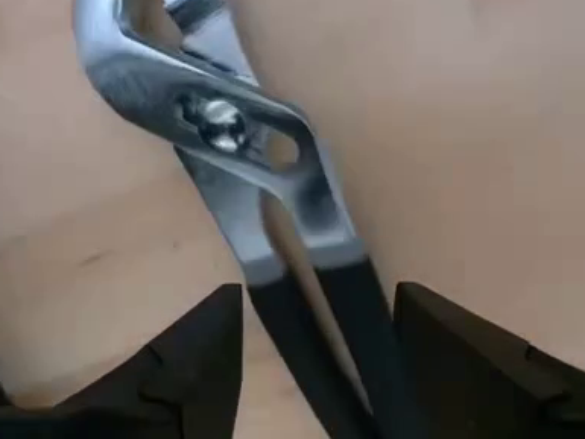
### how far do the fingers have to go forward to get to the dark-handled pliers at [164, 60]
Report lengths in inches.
0.8in

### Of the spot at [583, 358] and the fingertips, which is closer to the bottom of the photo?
the spot at [583, 358]

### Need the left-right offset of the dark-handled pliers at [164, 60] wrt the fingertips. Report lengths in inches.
1.4in left

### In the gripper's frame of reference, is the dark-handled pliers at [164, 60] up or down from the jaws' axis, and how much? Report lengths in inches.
2.0in up

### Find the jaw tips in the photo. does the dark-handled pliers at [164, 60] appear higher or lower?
higher

